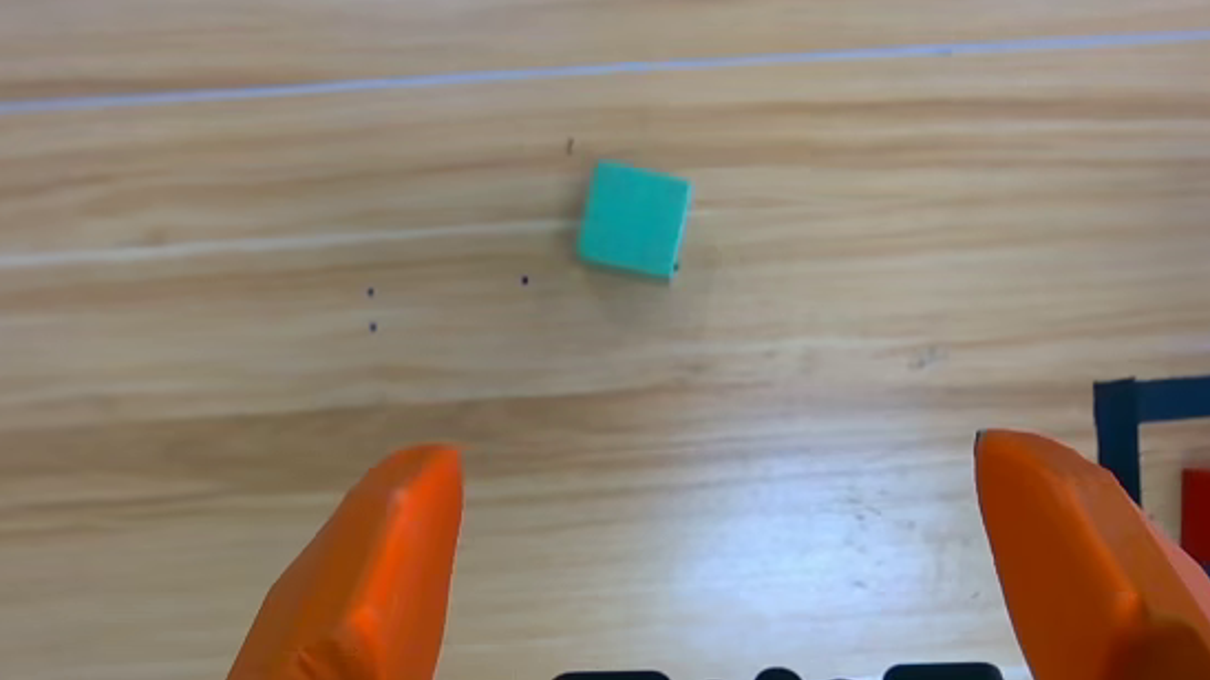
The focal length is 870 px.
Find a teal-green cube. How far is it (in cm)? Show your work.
Location: (637, 206)
Edge pixels: (585, 208), (684, 231)
Size in pixels = √((684 - 585)² + (231 - 208)²) = 102 px
True size ≈ 4.1 cm
Depth = focal length × true size / size in pixels = 870 × 4.1 / 102 = 35.0 cm
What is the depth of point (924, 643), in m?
0.402
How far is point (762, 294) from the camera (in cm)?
39.3
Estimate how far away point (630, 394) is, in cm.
39.5
